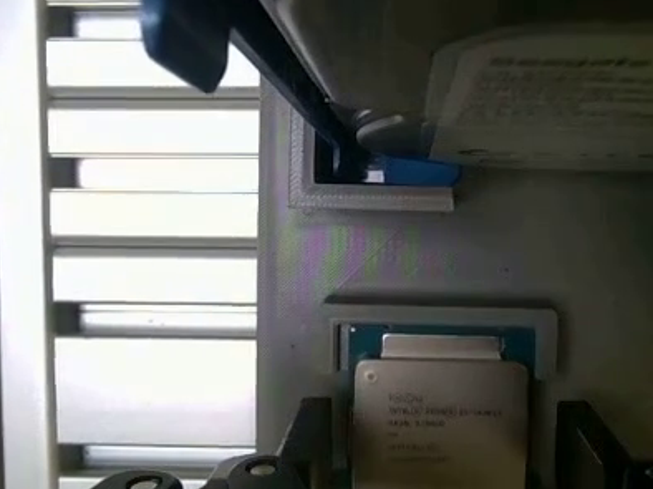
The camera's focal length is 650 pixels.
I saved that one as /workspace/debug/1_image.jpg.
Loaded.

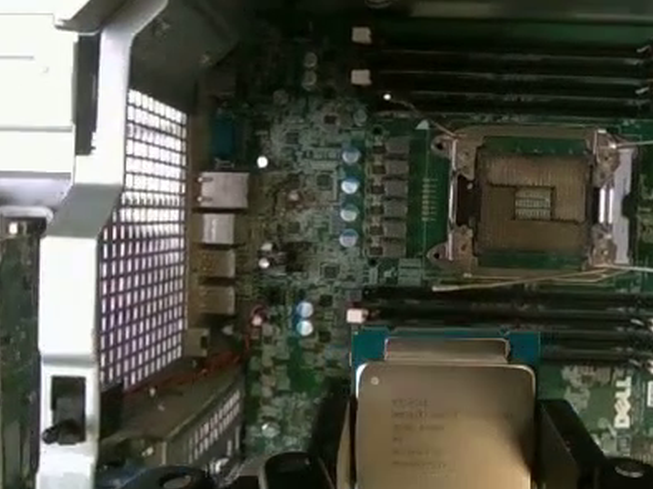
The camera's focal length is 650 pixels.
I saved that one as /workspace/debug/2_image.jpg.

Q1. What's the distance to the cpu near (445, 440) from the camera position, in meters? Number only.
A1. 0.138

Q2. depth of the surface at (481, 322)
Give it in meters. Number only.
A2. 0.328

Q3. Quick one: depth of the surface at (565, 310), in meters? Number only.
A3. 0.322

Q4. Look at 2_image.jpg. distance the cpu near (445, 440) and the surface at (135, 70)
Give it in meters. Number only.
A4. 0.166

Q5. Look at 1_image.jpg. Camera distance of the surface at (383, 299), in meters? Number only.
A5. 0.166

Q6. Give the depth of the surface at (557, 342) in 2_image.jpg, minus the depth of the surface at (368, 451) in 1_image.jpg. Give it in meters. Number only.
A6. 0.165

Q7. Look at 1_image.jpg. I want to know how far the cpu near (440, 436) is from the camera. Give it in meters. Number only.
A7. 0.155

